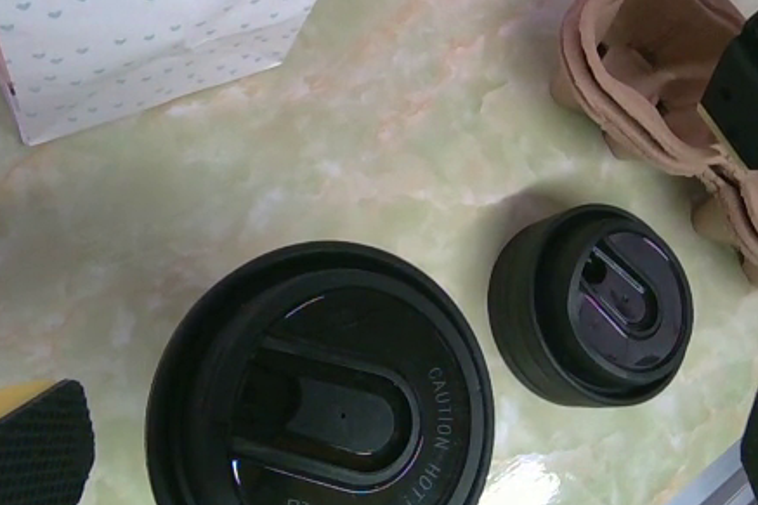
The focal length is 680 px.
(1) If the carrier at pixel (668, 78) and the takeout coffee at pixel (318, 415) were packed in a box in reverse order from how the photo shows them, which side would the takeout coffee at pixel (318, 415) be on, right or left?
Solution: Right
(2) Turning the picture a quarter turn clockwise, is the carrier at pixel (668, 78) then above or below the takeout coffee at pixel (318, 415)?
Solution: Below
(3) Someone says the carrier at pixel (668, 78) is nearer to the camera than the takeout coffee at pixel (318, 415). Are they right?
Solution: No
